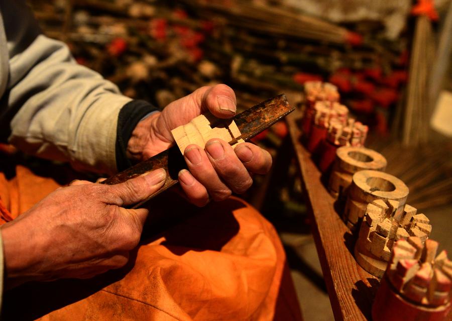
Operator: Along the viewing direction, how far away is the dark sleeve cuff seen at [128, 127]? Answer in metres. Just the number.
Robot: 0.452
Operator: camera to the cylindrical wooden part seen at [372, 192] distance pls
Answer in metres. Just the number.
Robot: 0.362
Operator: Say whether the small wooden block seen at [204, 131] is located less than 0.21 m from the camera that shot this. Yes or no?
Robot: No.
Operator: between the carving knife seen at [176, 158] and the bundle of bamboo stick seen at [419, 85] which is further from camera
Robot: bundle of bamboo stick
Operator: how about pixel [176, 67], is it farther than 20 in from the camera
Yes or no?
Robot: Yes.
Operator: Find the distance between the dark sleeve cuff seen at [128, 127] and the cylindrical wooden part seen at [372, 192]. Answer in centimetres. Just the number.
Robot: 22.6
